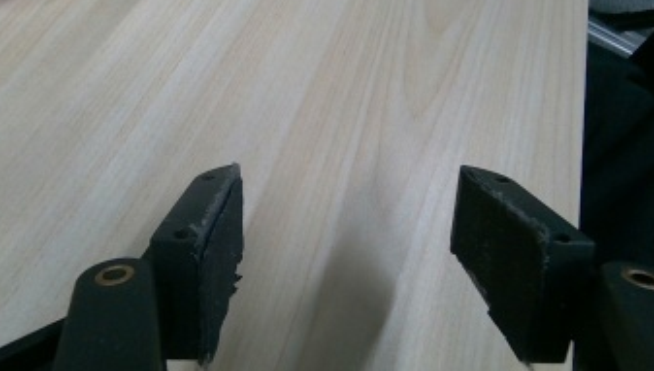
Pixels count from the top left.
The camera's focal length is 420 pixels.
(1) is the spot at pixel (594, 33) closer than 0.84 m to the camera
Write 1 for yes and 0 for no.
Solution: 0
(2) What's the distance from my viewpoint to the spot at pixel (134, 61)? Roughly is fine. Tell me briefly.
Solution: 0.13 m, roughly.
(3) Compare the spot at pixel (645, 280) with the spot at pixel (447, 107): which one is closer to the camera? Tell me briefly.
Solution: Should be the spot at pixel (645, 280).
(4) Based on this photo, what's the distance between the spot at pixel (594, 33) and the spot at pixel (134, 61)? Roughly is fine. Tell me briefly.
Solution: Looks like 1.47 m.
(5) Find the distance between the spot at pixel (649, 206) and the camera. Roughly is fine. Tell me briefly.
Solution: 0.24 m.
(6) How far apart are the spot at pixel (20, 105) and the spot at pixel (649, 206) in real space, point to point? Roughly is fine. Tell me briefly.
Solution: Close to 0.29 m.
